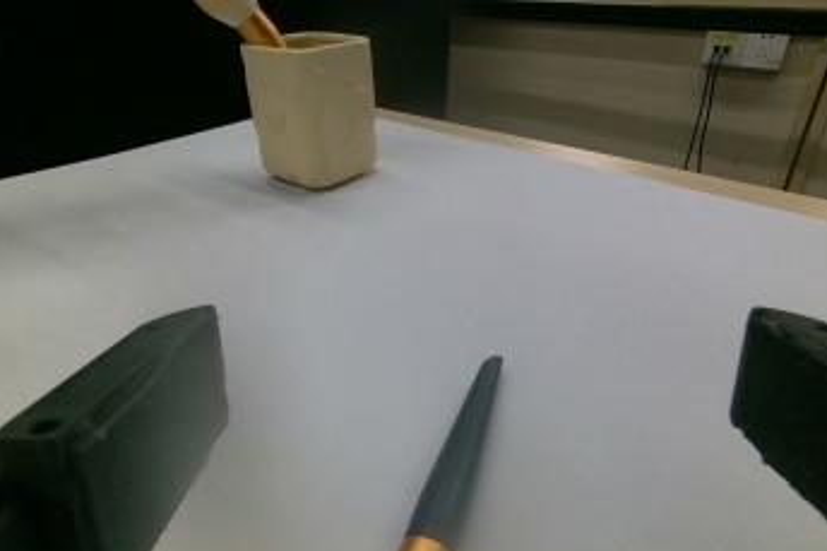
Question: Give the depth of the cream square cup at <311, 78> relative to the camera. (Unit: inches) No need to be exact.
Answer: In this image, the depth of the cream square cup at <311, 78> is roughly 15 inches.

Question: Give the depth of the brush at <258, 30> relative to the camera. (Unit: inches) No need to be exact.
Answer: In this image, the depth of the brush at <258, 30> is roughly 15 inches.

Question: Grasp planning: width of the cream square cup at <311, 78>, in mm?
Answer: A gripper closing on the cream square cup at <311, 78> needs an opening of about 99 millimeters.

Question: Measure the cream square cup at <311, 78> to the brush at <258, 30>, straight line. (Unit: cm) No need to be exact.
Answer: The 3D distance between the cream square cup at <311, 78> and the brush at <258, 30> comes to 6 centimeters.

